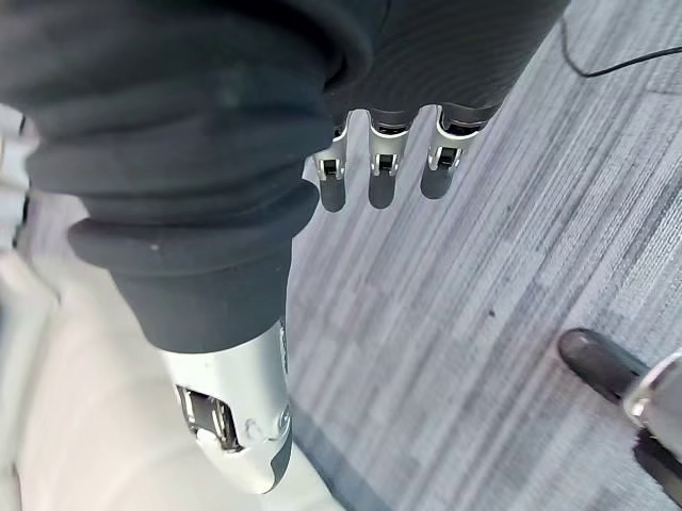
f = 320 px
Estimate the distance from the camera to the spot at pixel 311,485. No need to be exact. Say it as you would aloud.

seventy-two centimetres

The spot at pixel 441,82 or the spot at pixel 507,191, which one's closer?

the spot at pixel 441,82

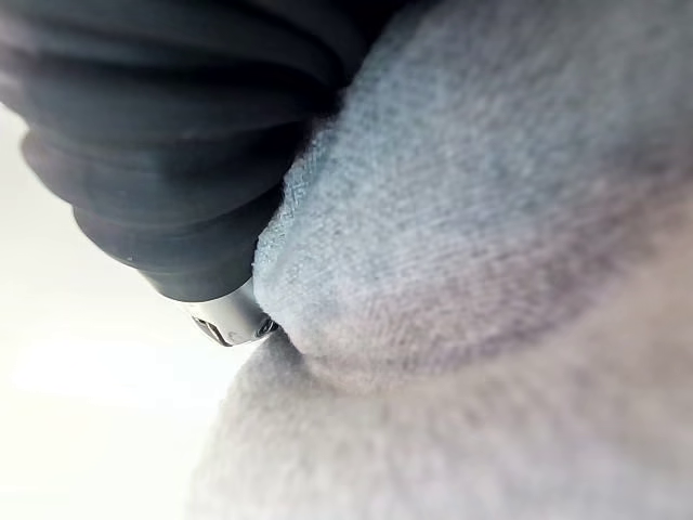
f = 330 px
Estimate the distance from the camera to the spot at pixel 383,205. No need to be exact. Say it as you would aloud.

five centimetres

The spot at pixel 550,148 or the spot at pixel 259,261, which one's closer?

the spot at pixel 550,148

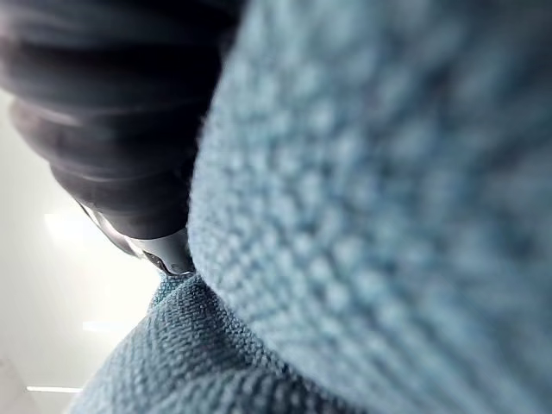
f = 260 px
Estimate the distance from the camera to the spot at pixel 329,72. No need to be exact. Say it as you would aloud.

four centimetres

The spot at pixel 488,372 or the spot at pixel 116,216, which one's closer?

the spot at pixel 488,372

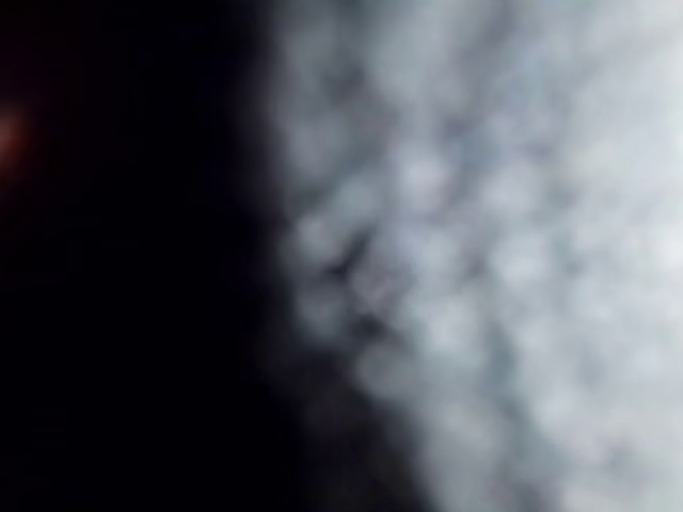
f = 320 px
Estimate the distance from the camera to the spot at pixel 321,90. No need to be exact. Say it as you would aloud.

six centimetres

